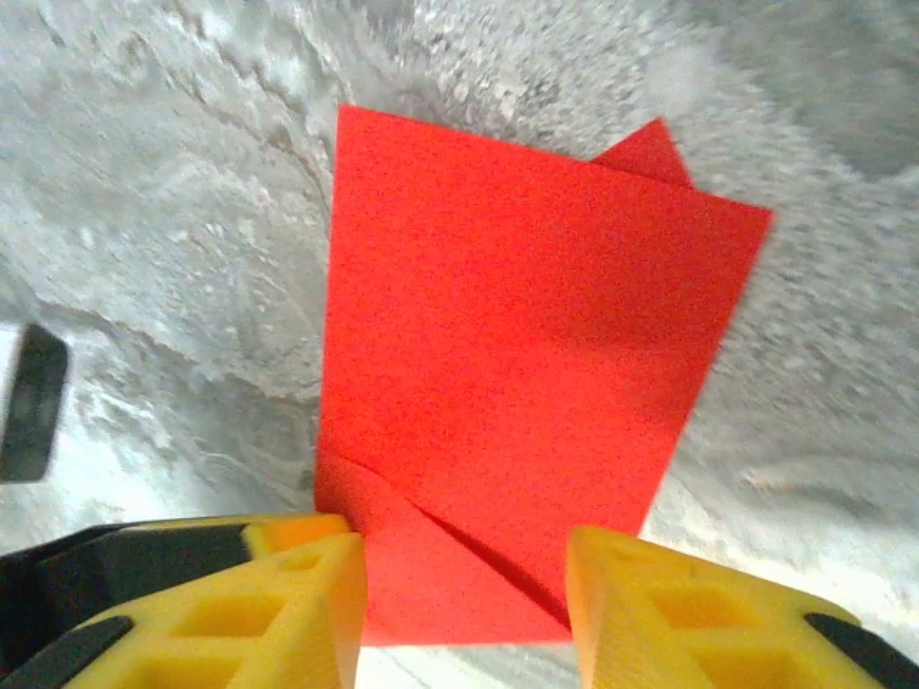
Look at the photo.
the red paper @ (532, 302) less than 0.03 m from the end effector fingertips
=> No
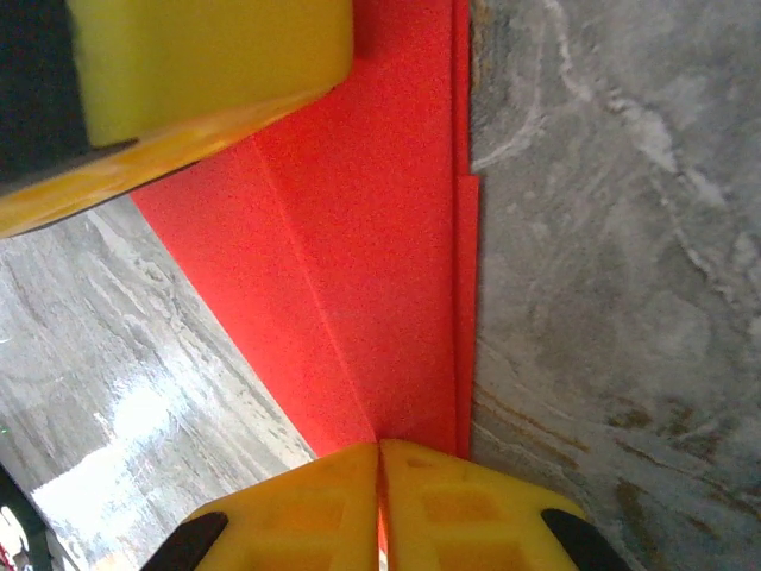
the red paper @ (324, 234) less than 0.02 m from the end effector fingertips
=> No
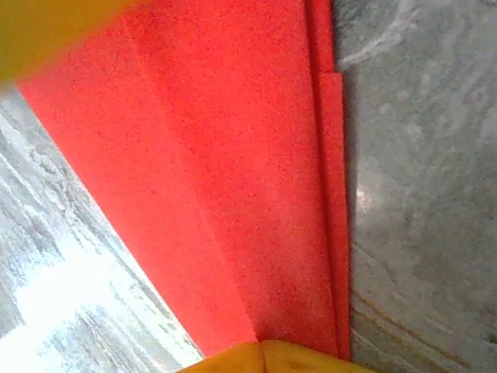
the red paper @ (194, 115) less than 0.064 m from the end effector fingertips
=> Yes
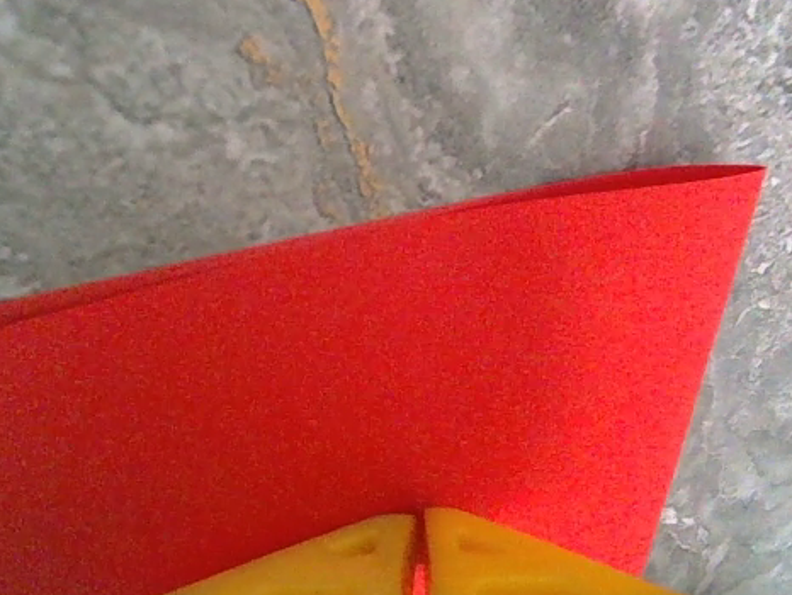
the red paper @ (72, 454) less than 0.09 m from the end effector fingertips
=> Yes
